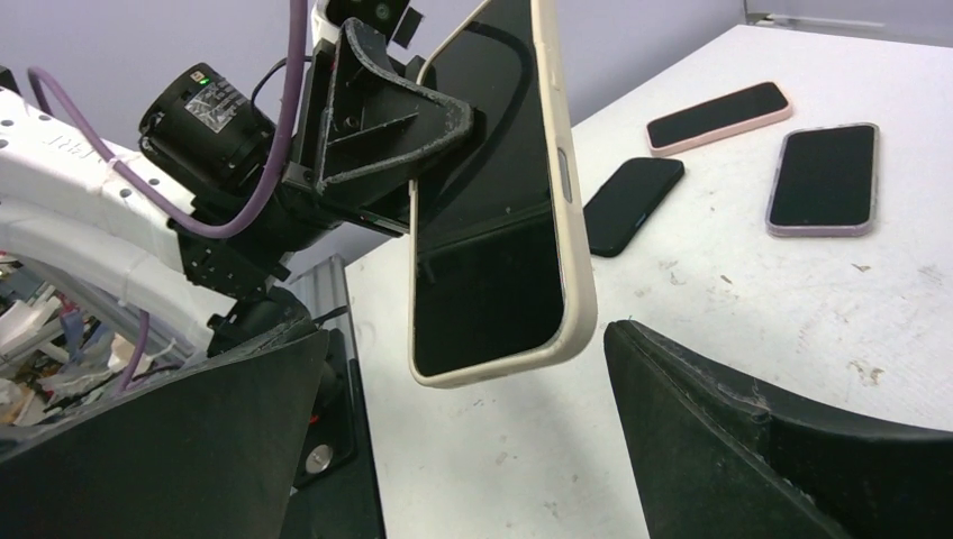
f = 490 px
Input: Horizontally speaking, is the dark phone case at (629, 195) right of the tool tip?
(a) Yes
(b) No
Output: (a) Yes
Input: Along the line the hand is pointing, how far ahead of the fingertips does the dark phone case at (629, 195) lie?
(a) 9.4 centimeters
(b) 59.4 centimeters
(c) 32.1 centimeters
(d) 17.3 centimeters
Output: (c) 32.1 centimeters
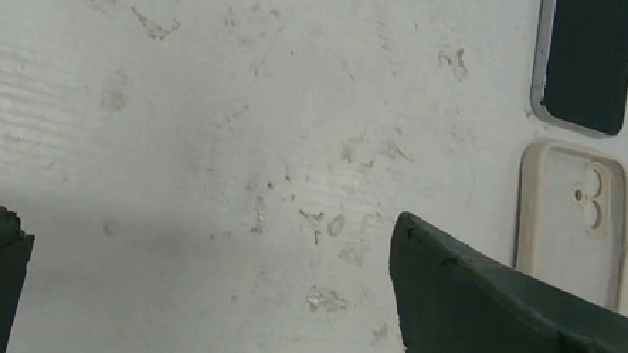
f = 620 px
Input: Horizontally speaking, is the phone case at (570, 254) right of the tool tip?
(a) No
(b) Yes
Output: (b) Yes
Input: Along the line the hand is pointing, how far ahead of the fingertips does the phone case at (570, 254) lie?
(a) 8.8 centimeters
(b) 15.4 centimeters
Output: (a) 8.8 centimeters
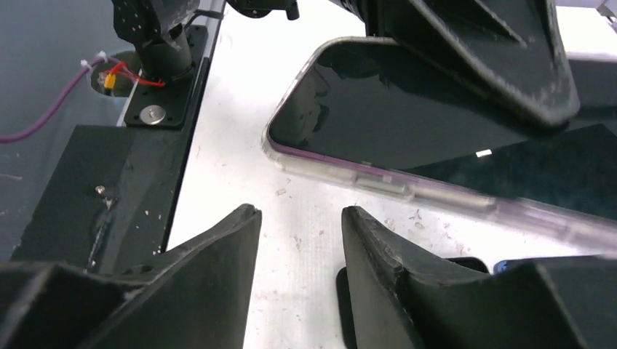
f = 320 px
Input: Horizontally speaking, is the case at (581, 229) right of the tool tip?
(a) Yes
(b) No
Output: (a) Yes
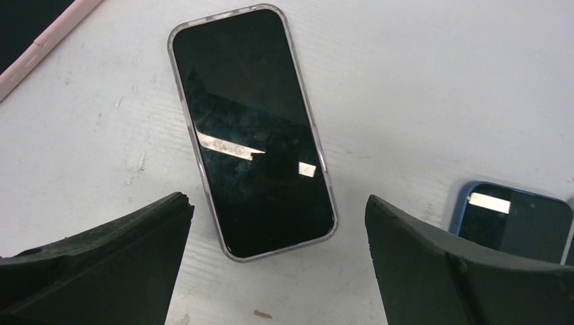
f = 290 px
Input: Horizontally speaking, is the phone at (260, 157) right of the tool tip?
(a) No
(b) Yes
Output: (a) No
